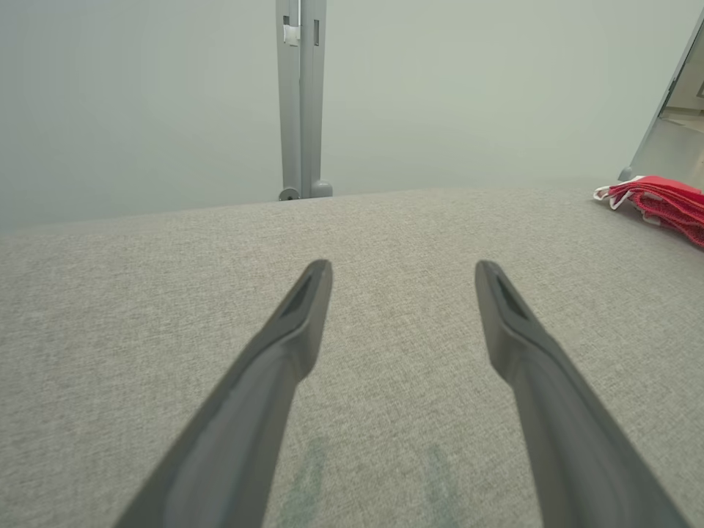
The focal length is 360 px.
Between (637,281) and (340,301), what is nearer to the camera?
(340,301)

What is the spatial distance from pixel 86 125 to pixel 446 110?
526mm

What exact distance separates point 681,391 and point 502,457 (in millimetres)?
121

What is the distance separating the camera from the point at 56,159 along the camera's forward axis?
0.441 m

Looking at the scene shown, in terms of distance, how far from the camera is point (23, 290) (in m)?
0.197

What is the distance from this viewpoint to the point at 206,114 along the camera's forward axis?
476 millimetres

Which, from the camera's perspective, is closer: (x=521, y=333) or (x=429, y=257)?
(x=521, y=333)

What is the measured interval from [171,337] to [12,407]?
60mm

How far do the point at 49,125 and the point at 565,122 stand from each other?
885mm

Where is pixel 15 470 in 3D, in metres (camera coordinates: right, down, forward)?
(-0.114, 0.070, 0.128)

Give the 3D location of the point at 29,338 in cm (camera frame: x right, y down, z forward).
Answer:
(-14.5, 3.4, 17.2)

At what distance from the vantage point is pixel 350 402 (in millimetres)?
154

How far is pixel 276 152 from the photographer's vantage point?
53.5cm

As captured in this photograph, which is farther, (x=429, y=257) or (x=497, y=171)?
(x=497, y=171)

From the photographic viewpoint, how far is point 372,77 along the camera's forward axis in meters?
0.541

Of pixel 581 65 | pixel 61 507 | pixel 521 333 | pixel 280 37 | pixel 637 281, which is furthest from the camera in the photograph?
pixel 581 65

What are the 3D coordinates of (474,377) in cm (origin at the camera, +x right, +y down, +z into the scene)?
(6.0, 5.6, 17.3)

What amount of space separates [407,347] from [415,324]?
0.019m

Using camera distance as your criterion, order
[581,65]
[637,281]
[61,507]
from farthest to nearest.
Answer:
1. [581,65]
2. [637,281]
3. [61,507]

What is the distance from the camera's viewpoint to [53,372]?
159 millimetres

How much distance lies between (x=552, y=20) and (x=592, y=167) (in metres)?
0.393

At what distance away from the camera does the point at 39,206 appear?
1.511 feet

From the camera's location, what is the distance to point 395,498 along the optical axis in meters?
0.126
